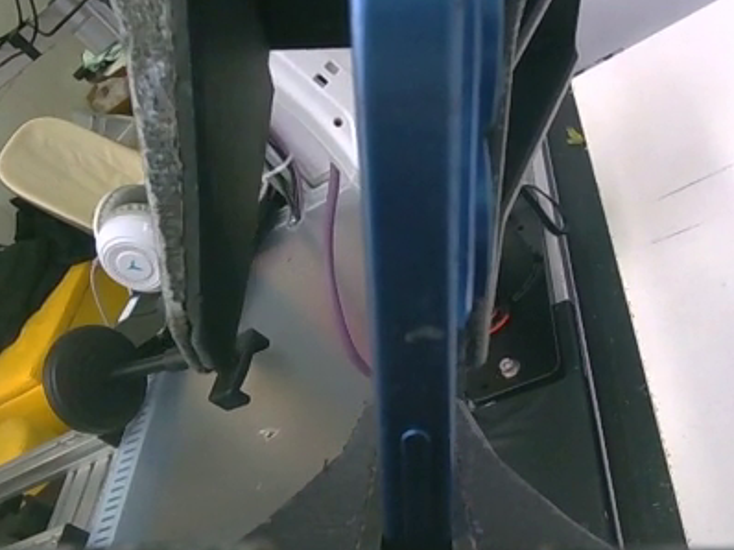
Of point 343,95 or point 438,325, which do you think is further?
point 343,95

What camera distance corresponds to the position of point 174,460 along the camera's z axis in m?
0.669

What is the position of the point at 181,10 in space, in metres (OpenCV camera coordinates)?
(-0.021, -0.030, 0.086)

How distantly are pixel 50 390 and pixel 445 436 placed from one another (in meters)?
0.701

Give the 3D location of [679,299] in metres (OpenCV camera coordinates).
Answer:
(0.196, 0.015, 0.436)

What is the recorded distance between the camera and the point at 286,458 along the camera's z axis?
1.874 feet

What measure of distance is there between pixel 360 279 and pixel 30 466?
1.482ft

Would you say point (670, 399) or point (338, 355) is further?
point (338, 355)

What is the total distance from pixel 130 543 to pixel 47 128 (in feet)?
6.625

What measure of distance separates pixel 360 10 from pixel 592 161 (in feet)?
1.829

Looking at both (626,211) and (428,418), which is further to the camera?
(626,211)

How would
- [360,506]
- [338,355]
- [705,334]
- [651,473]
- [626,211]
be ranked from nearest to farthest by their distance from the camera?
1. [360,506]
2. [651,473]
3. [705,334]
4. [626,211]
5. [338,355]

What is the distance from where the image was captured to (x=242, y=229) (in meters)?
0.101

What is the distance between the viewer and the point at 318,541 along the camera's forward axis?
7.8 cm

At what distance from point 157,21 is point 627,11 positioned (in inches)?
27.82

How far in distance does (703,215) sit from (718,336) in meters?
0.102

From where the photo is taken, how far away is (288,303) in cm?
72.6

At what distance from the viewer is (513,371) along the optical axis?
47.2 centimetres

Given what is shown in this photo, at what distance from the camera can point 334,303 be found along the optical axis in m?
0.641

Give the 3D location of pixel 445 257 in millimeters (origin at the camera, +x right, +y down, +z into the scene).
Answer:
(7, -1, 63)

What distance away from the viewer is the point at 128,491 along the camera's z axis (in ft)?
2.245

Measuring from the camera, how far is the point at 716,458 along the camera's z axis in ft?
1.169

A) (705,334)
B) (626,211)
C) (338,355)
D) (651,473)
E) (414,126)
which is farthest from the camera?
(338,355)
